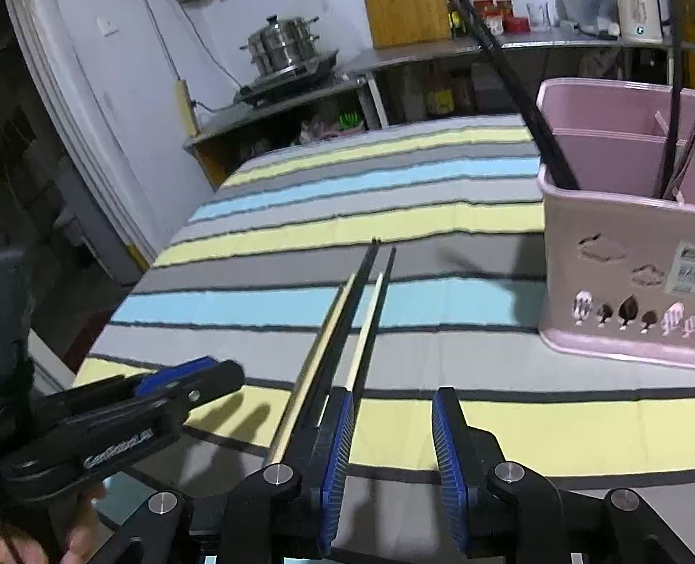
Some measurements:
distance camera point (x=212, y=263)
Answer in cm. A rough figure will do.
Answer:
Point (x=212, y=263) sits about 45 centimetres away.
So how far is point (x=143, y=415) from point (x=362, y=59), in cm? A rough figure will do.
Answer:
About 140 centimetres, straight-line.
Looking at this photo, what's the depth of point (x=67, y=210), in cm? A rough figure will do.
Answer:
I'd say 209 centimetres.
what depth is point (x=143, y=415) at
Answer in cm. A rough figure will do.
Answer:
Approximately 13 centimetres.
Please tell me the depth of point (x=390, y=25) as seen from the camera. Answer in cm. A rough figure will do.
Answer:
Its depth is about 128 centimetres.
